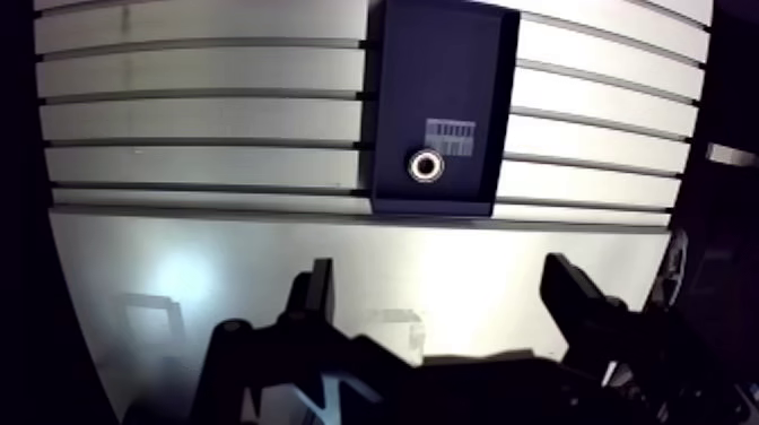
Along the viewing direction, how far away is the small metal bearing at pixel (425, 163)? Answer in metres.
~0.426 m
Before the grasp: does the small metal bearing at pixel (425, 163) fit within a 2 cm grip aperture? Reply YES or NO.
NO
